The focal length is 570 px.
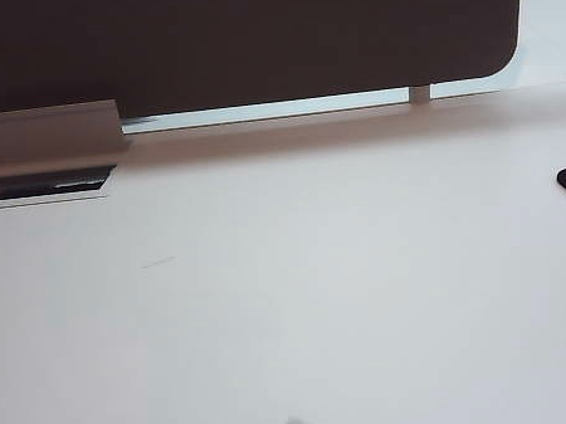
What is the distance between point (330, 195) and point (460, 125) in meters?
0.19

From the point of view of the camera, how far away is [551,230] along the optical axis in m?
0.38

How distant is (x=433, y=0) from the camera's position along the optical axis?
1.908 feet

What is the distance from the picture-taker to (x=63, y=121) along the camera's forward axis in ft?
2.05

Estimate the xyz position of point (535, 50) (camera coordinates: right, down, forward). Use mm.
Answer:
(342, -219, 762)

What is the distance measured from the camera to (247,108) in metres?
0.69

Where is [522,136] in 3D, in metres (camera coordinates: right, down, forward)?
(0.226, -0.072, 0.528)

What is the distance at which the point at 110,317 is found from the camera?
1.224ft

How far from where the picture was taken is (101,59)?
24.52 inches

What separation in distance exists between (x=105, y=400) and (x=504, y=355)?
8.27 inches

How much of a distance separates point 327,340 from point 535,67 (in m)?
0.55

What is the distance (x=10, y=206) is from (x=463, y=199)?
40.3 cm

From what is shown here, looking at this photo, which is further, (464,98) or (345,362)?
(464,98)

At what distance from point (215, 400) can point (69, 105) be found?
42.7 cm

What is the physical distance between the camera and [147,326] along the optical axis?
1.176 ft

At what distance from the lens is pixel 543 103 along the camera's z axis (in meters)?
0.59

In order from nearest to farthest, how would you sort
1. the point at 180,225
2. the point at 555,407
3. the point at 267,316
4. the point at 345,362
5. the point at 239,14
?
the point at 555,407 → the point at 345,362 → the point at 267,316 → the point at 180,225 → the point at 239,14

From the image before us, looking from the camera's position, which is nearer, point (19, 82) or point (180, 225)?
point (180, 225)

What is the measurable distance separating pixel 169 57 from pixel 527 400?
1.630 ft

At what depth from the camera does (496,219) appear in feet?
1.33

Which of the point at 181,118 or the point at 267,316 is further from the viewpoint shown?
the point at 181,118

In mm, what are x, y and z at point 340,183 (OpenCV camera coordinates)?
(50, -25, 496)

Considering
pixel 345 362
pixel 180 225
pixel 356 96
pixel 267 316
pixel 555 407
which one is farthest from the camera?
pixel 356 96
